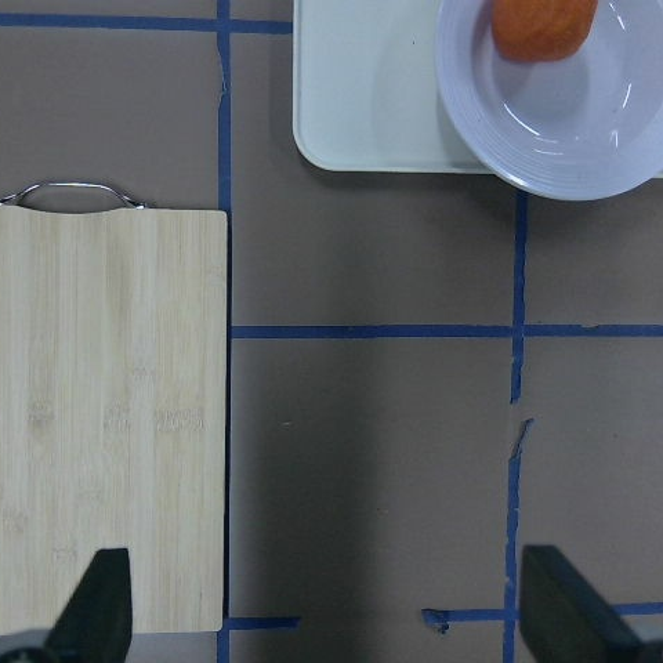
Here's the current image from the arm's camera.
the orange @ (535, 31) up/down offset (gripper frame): Up 0.241 m
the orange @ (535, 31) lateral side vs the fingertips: Right
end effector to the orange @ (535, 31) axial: 0.319 m
